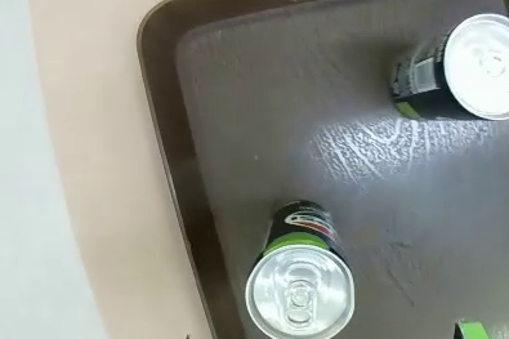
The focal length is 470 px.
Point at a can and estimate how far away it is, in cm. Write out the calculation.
Location: (299, 285)
Opposite edges: (251, 273), (349, 273)
Size in pixels = 349 - 251 = 98 px
Real size ≈ 4.5 cm
Depth = focal length * real size / size in pixels = 470 * 4.5 / 98 = 21.6 cm
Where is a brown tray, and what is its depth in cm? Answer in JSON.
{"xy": [273, 111], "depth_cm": 31.6}
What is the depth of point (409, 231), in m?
0.337
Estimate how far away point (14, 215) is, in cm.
31.9
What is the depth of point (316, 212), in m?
0.309
